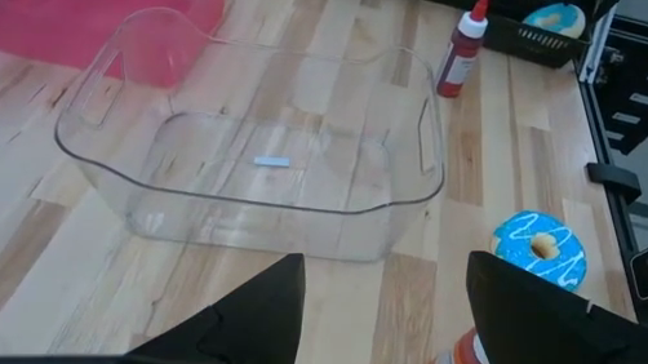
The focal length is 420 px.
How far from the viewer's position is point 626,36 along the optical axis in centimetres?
61.3

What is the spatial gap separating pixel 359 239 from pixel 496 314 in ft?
0.76

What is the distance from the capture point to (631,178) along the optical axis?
442 millimetres

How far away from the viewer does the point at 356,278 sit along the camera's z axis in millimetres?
347

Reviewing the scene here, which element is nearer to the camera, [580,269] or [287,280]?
[287,280]

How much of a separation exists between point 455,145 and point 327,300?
0.23m

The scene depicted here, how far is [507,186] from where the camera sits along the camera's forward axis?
427mm

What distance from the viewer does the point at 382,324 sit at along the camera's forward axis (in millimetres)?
325

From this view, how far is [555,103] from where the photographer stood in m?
0.52

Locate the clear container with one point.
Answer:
(261,155)

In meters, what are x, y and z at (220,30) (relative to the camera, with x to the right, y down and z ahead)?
(-0.127, -0.186, 0.532)

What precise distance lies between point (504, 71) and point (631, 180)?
20.9cm

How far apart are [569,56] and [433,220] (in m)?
0.34

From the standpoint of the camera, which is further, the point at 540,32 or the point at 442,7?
the point at 442,7

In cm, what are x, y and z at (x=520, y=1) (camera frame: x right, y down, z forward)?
(29.7, -27.1, 61.6)

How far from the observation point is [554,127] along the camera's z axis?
494 millimetres

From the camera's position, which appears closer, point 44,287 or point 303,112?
point 44,287

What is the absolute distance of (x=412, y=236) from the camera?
37.7 centimetres
